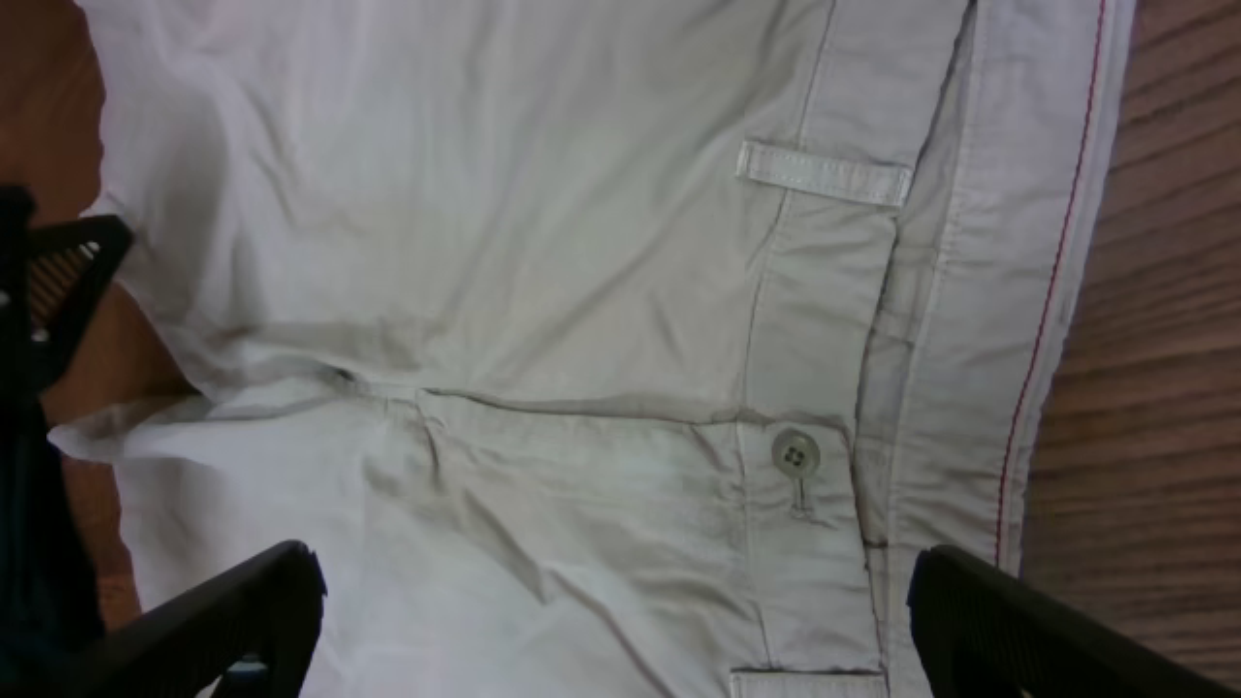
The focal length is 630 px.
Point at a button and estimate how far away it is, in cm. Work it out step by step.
Pixel: (795, 448)
Opposite edges: (777, 436), (813, 471)
Span in pixels = sqrt((813 - 777)**2 + (471 - 436)**2) = 50 px
Physical span ~ 1.8 cm
Distance = focal length * physical span / span in pixels = 630 * 1.8 / 50 = 22.7 cm
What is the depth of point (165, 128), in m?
0.397
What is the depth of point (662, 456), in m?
0.257
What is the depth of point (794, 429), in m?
0.231
